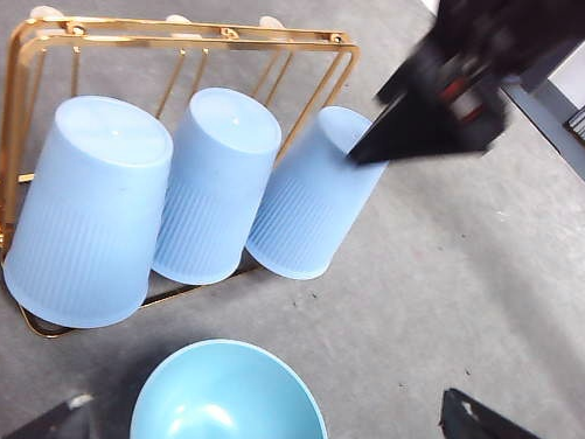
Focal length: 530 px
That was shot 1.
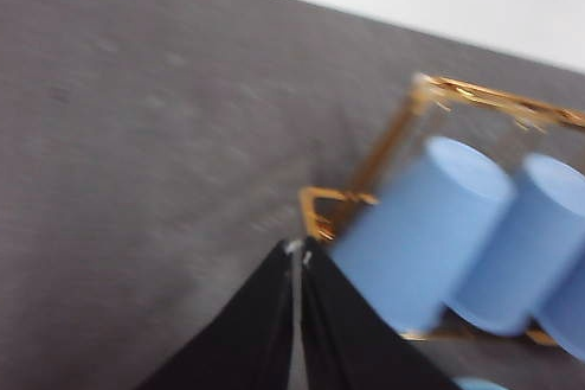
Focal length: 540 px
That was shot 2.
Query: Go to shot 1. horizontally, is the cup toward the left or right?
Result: left
